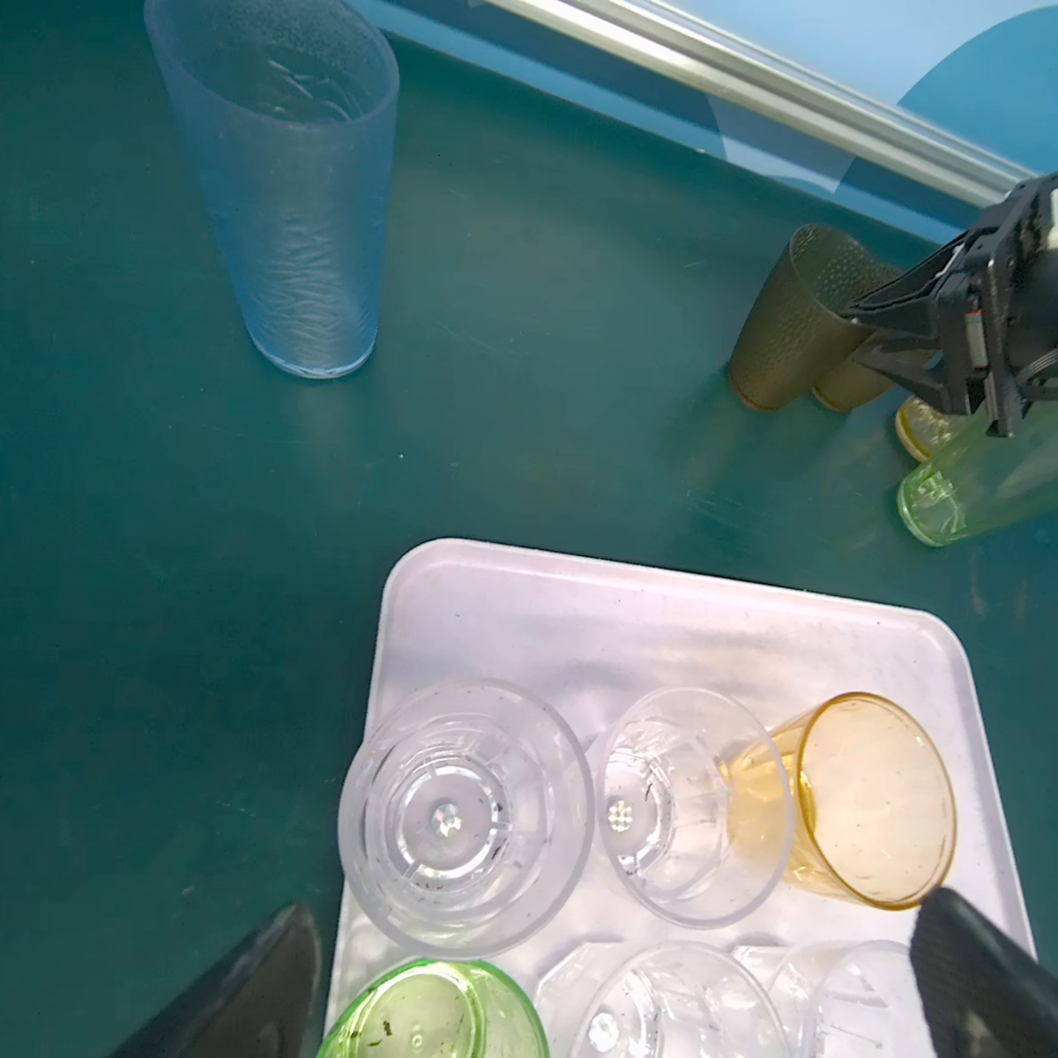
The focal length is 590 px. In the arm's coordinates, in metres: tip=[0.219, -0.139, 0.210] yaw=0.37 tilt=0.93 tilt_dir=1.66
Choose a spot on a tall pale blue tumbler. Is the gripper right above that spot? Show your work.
Tall pale blue tumbler: pixel (279, 71)
Where the gripper would land: (449, 888)
Gap right in the image ~ -0.110 m
Gap up in the image ~ 0.281 m
Image right, in the arm's axes = (cos(yaw), sin(yaw)) = (cos(0.37), sin(0.37)) = (0.932, 0.362)
Image up, in the arm's axes = (-sin(yaw), cos(yaw)) = (-0.362, 0.932)
Move = gap right * image right + gap up * image up = -0.110 * (0.932, 0.362) + 0.281 * (-0.362, 0.932) = (-0.204, 0.222) m
Goal = tip + move = (0.219, -0.139) + (-0.204, 0.222) = (0.015, 0.083) m
Length of the move = sqrt((-0.204)**2 + 0.222**2) = 0.301 m
Lined up (within 0.02 m)? 0.301 >= 0.02, so no
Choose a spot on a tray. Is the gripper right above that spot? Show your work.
Tray: pixel (584, 629)
Where the gripper would land: (449, 888)
Gap right in the image ~ 0.060 m
Gap up in the image ~ 0.117 m
Image right, in the arm's axes = (cos(yaw), sin(yaw)) = (cos(0.37), sin(0.37)) = (0.932, 0.362)
Image up, in the arm's axes = (-sin(yaw), cos(yaw)) = (-0.362, 0.932)
Move = gap right * image right + gap up * image up = 0.060 * (0.932, 0.362) + 0.117 * (-0.362, 0.932) = (0.014, 0.131) m
Goal = tip + move = (0.219, -0.139) + (0.014, 0.131) = (0.233, -0.008) m
Length of the move = sqrt(0.014**2 + 0.131**2) = 0.132 m
Lined up (within 0.02 m)? 0.132 >= 0.02, so no
